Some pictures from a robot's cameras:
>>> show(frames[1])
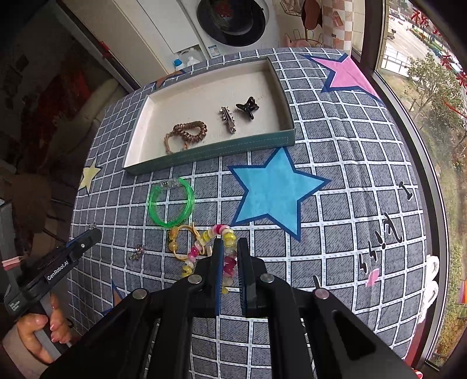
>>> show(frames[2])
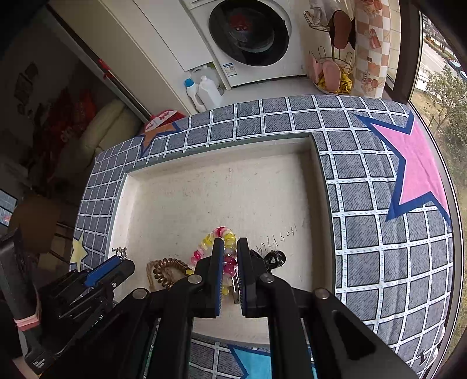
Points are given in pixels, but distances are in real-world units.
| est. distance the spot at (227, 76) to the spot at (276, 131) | 117.6 cm. |
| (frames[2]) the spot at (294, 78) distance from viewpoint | 103.0 cm. |
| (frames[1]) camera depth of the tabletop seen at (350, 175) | 19.7 cm. |
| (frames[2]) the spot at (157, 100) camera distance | 95.0 cm. |
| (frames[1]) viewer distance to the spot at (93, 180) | 37.2 cm. |
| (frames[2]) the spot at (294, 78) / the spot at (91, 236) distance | 144.5 cm. |
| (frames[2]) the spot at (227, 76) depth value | 108.9 cm. |
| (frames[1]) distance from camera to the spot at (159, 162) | 27.1 cm. |
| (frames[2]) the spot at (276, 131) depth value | 23.2 cm. |
